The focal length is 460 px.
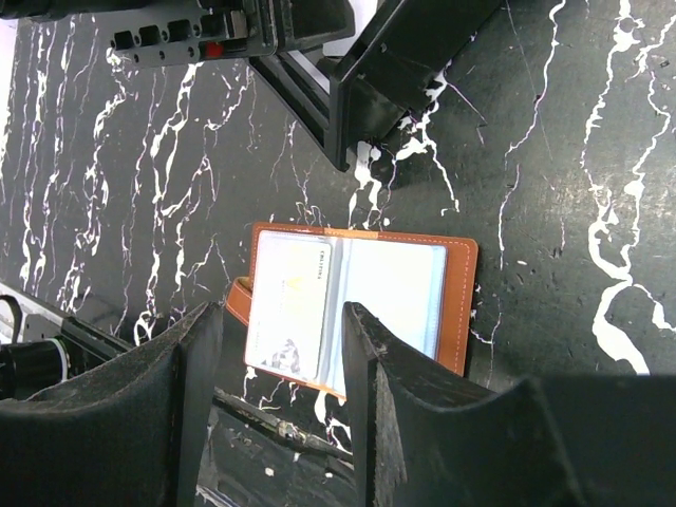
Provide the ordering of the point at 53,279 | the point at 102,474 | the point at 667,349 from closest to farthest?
the point at 102,474, the point at 667,349, the point at 53,279

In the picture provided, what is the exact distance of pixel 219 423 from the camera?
1.139ft

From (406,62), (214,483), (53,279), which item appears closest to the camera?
(406,62)

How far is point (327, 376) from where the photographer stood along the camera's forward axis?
28.2 centimetres

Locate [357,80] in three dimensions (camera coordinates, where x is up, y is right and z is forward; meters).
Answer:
(0.085, 0.009, 0.226)

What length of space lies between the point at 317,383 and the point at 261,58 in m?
0.213

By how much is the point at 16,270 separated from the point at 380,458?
2.062ft

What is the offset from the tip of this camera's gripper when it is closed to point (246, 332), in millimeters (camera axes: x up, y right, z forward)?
(-39, -49, 187)

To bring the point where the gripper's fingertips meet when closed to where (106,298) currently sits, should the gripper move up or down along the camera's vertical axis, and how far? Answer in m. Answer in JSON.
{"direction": "down", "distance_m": 0.026}

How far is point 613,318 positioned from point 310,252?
16.6cm

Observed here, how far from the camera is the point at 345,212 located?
0.295 metres

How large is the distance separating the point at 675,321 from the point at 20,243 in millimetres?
645

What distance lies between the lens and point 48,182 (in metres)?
0.515

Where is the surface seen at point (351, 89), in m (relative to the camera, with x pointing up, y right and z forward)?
(0.081, 0.006, 0.228)

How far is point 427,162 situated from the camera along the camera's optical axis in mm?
269

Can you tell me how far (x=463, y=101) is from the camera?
0.260m

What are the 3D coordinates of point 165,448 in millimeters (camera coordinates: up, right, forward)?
(-37, -33, 84)

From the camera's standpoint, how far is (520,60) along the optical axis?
9.65 inches

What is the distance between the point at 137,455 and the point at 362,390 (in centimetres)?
4.8

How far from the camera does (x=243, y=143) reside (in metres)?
0.347

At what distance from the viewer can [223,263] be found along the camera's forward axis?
0.352 metres

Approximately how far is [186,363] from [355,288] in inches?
7.16

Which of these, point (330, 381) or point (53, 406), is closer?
point (53, 406)

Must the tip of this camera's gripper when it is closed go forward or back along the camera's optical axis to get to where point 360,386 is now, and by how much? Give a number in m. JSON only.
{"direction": "back", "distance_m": 0.043}

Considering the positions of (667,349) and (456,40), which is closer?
(667,349)

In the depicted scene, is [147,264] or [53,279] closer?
[147,264]

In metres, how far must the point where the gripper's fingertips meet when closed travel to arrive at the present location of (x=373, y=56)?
0.138
